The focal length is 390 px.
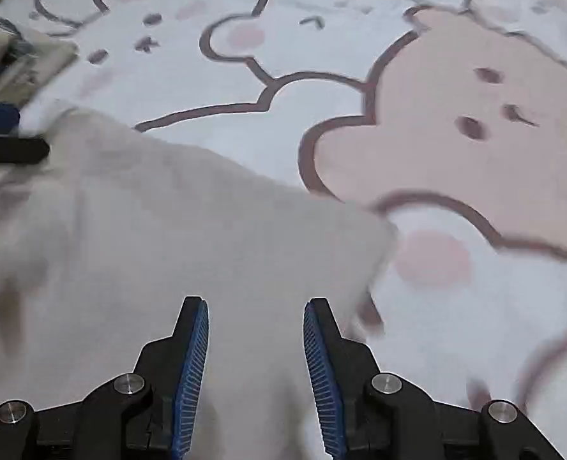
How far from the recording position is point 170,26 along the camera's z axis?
367mm

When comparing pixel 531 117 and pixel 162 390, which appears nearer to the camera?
pixel 162 390

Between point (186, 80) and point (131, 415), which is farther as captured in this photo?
point (186, 80)

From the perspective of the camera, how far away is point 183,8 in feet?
1.269

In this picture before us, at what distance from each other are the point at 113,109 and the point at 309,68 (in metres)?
0.167

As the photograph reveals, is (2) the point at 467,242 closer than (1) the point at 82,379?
No

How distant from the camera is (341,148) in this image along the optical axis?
25.4cm

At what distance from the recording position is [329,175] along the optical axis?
24.2 centimetres

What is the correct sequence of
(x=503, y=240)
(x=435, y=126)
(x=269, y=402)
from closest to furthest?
(x=269, y=402) < (x=503, y=240) < (x=435, y=126)

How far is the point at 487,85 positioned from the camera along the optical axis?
11.31 inches

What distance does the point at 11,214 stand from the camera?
23.3 centimetres

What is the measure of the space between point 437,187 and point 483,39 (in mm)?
217

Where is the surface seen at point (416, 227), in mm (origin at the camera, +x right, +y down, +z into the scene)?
(77, -1, 218)

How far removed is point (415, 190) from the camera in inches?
9.17

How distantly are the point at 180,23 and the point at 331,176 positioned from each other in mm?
267

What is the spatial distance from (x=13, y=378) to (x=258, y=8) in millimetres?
405

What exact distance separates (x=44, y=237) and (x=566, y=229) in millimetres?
344

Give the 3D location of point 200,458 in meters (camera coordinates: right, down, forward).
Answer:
(-0.036, 0.105, 0.154)

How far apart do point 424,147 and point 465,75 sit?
4.20 inches

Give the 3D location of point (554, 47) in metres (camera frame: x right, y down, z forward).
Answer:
(0.309, -0.196, 0.327)

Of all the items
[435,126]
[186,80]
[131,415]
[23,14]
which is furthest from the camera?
[23,14]

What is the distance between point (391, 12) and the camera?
0.357 m

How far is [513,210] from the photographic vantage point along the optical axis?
0.726 feet
